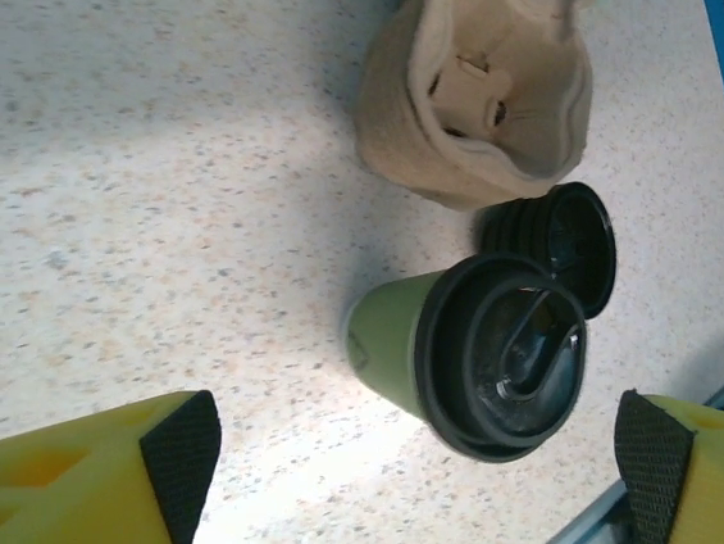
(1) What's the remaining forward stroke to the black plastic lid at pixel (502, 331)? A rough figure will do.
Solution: 9 cm
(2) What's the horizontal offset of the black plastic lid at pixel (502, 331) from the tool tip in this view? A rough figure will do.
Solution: 3 cm right
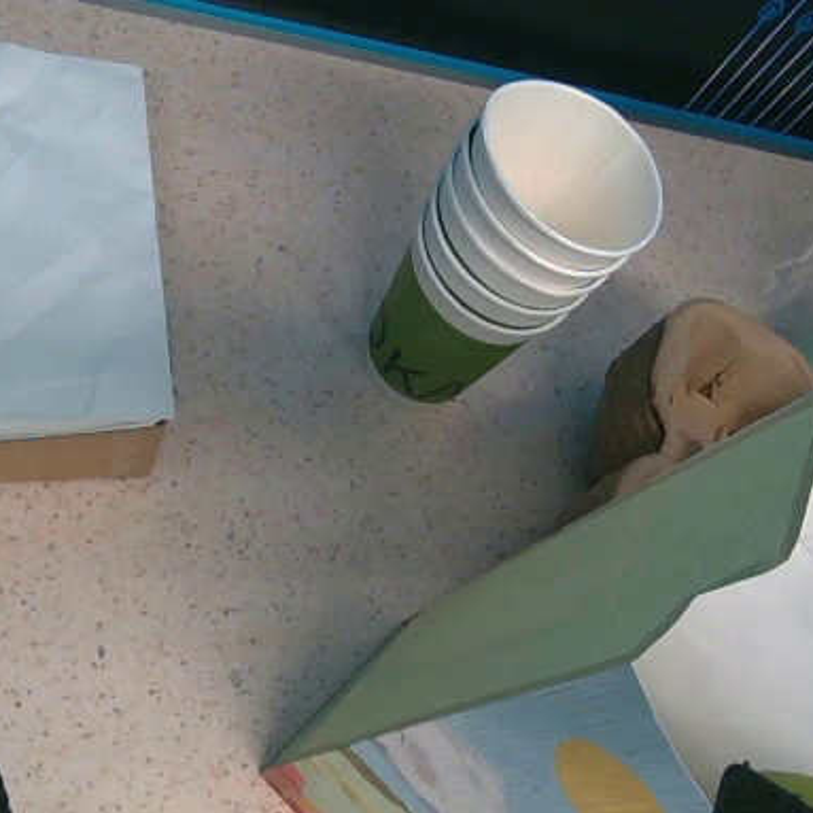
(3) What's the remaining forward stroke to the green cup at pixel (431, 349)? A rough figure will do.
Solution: 34 cm
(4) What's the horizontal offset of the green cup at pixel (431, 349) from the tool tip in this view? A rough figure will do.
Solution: 3 cm right
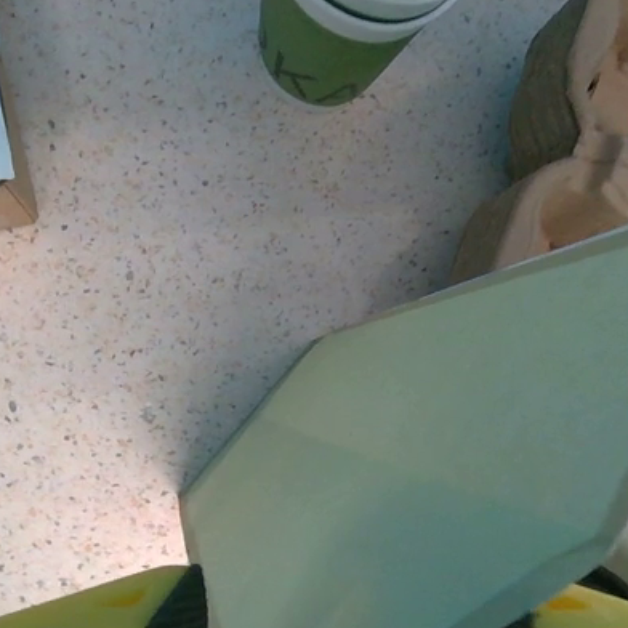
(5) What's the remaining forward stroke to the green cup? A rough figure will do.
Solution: 24 cm
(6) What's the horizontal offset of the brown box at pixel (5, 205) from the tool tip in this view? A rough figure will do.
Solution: 15 cm left
